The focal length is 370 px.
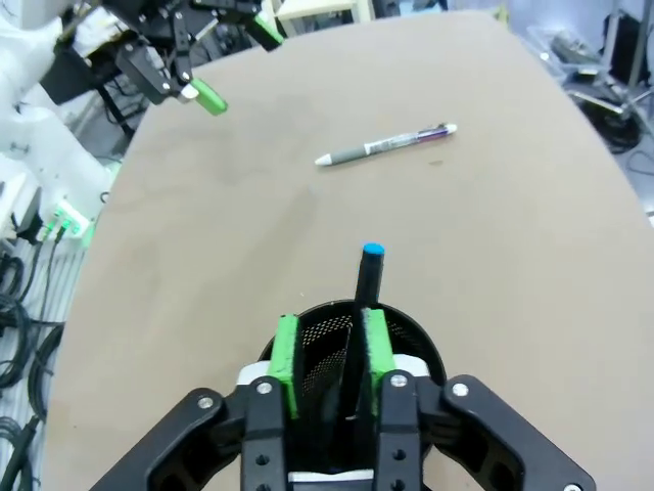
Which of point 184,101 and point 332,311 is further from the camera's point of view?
point 184,101

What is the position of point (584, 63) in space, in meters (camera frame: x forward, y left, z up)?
(1.341, -1.263, 0.936)

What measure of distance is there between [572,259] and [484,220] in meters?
0.079

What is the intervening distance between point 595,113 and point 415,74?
1.513m

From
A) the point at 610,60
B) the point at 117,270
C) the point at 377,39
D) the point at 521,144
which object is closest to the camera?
the point at 521,144

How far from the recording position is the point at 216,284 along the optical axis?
304 mm

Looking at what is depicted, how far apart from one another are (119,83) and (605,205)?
3.234 metres

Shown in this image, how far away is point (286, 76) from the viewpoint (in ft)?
1.551

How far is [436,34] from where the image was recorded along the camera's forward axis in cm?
46.4

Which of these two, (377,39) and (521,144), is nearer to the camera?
(521,144)

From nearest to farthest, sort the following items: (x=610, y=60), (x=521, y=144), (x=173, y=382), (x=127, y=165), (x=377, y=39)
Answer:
1. (x=173, y=382)
2. (x=521, y=144)
3. (x=127, y=165)
4. (x=377, y=39)
5. (x=610, y=60)

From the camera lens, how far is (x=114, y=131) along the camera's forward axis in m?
2.240

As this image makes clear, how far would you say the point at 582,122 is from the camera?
1.027ft

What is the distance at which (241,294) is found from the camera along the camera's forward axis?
293 millimetres

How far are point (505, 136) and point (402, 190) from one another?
0.126 m

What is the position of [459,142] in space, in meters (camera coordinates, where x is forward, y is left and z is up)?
(0.332, -0.127, 0.107)

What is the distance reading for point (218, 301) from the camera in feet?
0.965

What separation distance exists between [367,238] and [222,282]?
12.6 cm

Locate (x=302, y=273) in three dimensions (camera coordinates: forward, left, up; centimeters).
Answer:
(29.1, 2.0, -1.6)

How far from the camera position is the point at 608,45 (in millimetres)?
1222

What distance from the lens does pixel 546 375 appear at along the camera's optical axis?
20.6 centimetres

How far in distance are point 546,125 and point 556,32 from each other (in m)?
1.936

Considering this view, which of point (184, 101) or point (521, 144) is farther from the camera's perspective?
point (521, 144)
